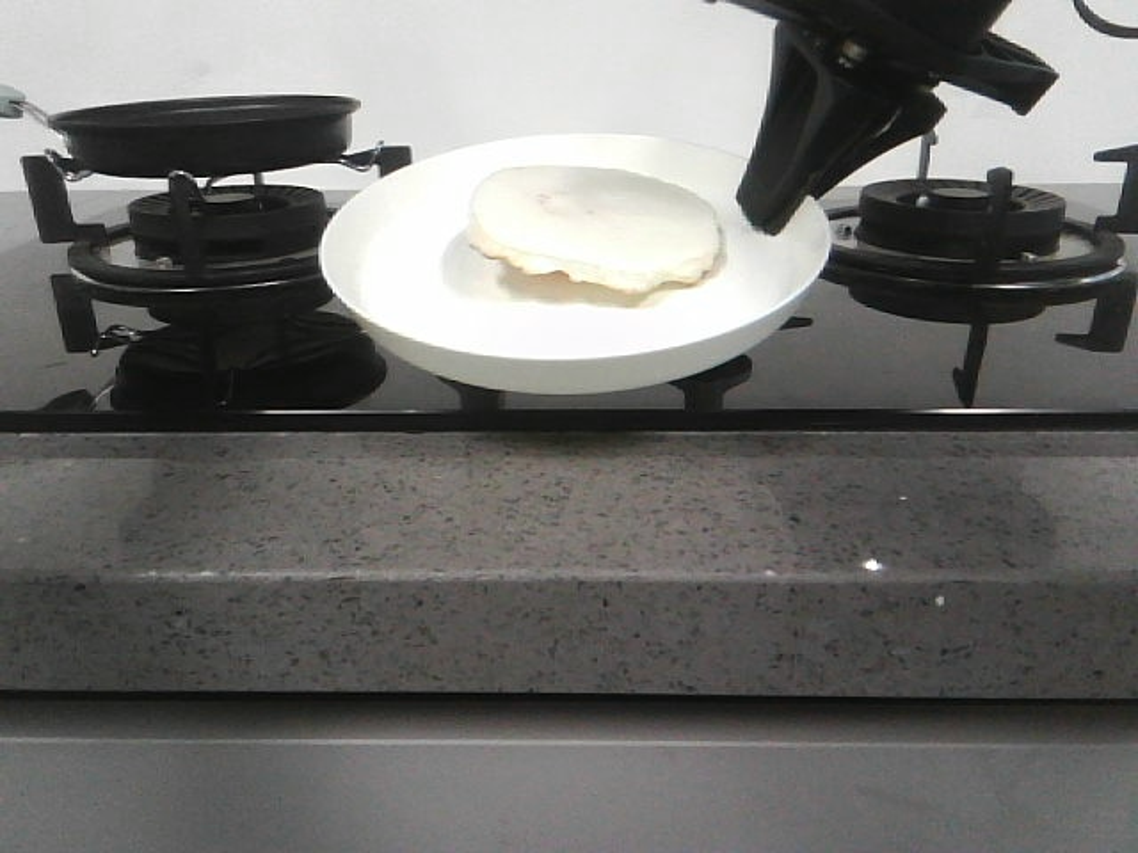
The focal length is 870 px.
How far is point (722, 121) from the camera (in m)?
0.761
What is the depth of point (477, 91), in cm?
75.8
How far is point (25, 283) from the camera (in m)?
0.831
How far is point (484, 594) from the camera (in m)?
0.234
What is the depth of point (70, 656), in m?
0.244
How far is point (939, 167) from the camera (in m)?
0.771
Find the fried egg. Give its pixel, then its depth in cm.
(630, 219), 53.6 cm
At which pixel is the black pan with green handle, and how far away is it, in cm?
(176, 135), 42.9 cm
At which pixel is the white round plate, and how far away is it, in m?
(575, 263), 0.297 m
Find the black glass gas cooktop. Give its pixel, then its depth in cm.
(962, 299), 44.3 cm
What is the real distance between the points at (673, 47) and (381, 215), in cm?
47.9
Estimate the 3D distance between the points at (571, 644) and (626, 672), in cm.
1.8
